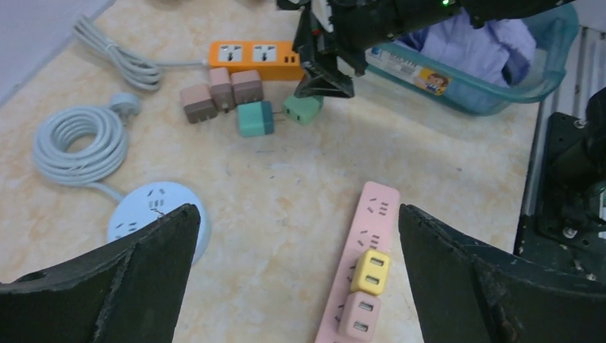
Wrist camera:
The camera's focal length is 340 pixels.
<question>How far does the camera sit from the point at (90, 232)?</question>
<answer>15.8 inches.</answer>
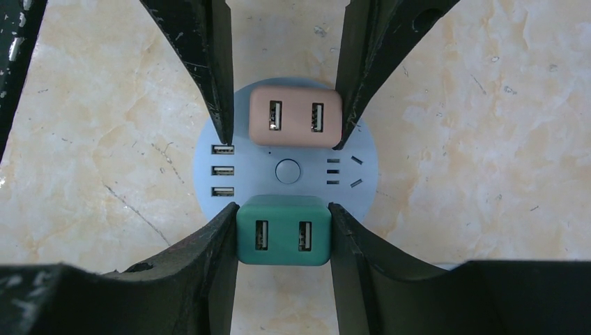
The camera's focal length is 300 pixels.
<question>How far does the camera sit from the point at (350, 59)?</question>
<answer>4.8 inches.</answer>
